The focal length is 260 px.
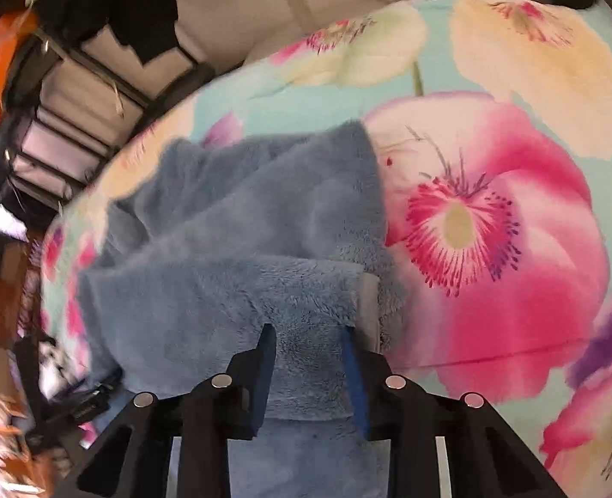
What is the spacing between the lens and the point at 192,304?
15.8 centimetres

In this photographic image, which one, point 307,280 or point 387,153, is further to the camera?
point 387,153

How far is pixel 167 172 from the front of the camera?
0.223 m

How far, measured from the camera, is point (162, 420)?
0.191 feet

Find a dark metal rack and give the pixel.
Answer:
(75, 129)

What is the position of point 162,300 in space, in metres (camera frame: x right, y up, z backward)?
(-0.107, -0.037, -0.172)

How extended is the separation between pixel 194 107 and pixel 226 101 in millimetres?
57

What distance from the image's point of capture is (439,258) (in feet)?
0.427

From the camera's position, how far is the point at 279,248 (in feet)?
0.505

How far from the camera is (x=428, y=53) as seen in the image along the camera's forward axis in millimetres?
154

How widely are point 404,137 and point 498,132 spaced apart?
0.219 ft

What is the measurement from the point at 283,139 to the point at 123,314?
0.204 m

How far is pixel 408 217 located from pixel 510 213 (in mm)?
63

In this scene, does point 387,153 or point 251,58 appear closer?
point 387,153

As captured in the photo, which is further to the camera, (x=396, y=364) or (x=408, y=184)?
(x=408, y=184)

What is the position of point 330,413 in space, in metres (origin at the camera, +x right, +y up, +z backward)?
(0.012, -0.083, -0.114)

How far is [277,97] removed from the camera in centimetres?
21.2

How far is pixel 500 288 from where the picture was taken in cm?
10.9
